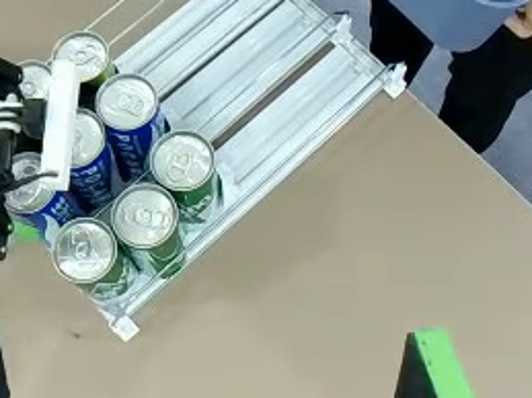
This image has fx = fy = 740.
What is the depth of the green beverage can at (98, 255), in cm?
57.0
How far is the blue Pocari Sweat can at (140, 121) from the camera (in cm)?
60.0
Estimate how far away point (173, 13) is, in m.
0.79
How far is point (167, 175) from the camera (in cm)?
57.8
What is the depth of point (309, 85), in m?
0.74
